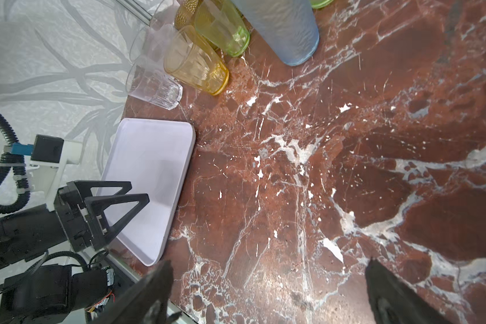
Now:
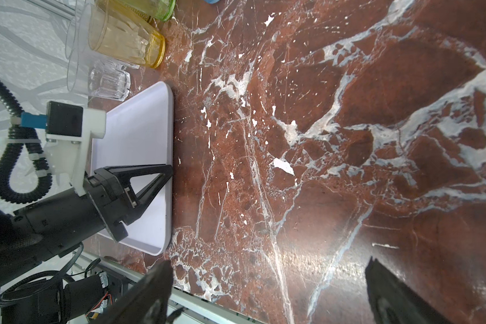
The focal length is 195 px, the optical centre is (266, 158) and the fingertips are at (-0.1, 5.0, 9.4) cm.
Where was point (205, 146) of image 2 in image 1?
[252, 193]
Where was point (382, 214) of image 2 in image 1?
out of view
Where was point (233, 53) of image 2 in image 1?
[300, 121]
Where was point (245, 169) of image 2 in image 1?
[291, 234]
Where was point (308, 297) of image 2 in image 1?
out of view
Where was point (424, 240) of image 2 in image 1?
out of view
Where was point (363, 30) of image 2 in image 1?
[439, 162]
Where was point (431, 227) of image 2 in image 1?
out of view
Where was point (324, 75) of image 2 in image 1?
[392, 184]
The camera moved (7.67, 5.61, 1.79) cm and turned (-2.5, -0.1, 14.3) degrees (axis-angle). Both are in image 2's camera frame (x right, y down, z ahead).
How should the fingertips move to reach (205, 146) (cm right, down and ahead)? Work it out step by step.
Match in image 1: (252, 193)
Lens distortion: small
Corrected for the turn = (252, 193) rotated by (2.5, 0.1, -14.3) degrees = (260, 187)
Parallax in x = 260 - 205 = 55 px
Pixels from centre = 260 - 266 = -6 px
Depth = (focal length · move right - pixels from centre · move ahead) / parallax = (195 · 7.67 - (-6) · 1.79) / 55 = (1495.65 - (-10.74)) / 55 = 1506.39 / 55 = 27.4 cm
Right of the camera = (x - centre x) · depth / focal length = (205 - 266) · 27.4 / 195 = -8.6 cm
Down from the camera = (y - centre y) · depth / focal length = (146 - 158) · 27.4 / 195 = -1.7 cm
Offset = (right, down, depth) - fingertips = (-8.6, -1.7, 27.4) - (-0.1, 5.0, 9.4) = (-8.5, -6.7, 18.0) cm
Is that point where the fingertips would close? no
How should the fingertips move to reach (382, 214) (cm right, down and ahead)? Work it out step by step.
Match in image 1: out of view, so can't triangulate
Depth ≈ 14.9 cm
Right of the camera ≈ 8.9 cm
Down from the camera ≈ 3.9 cm
Offset = (right, down, depth) - fingertips = (8.9, 3.9, 14.9) - (-0.1, 5.0, 9.4) = (9.0, -1.1, 5.5) cm
Is that point where the fingertips would close? no
